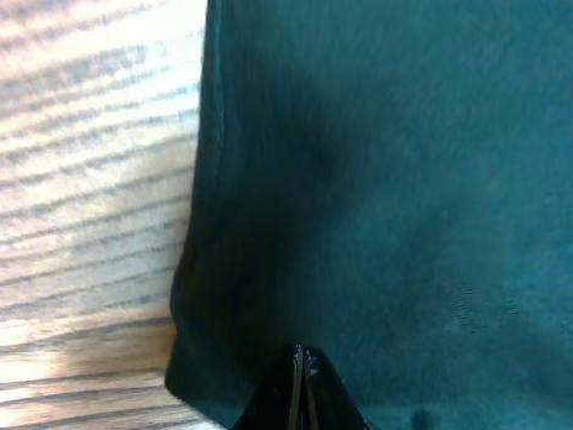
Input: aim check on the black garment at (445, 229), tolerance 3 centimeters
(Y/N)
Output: N.
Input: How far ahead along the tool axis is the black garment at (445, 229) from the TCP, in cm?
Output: ~3.5 centimeters.
